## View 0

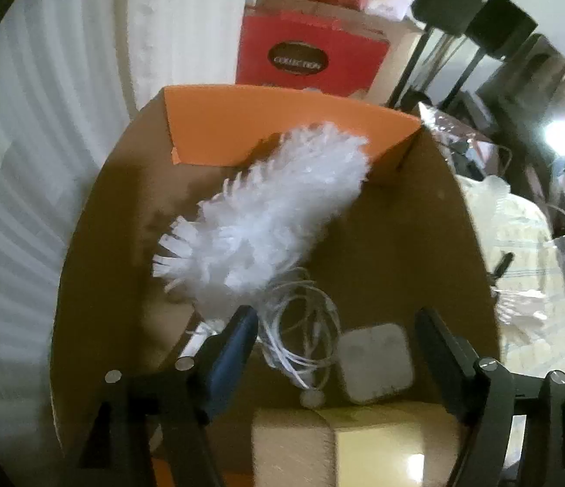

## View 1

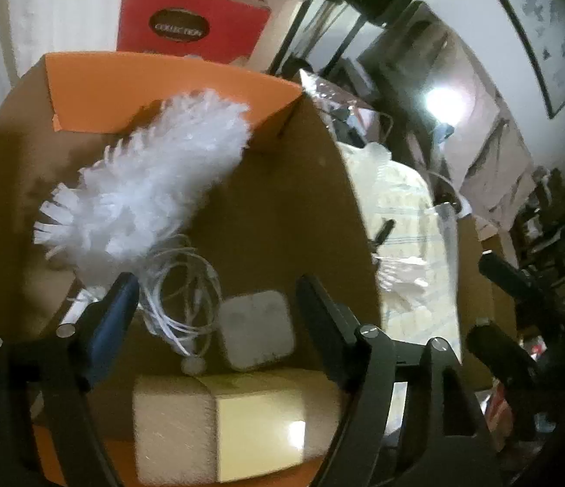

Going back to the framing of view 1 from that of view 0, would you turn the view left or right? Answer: right
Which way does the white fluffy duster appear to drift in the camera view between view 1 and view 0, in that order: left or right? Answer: right
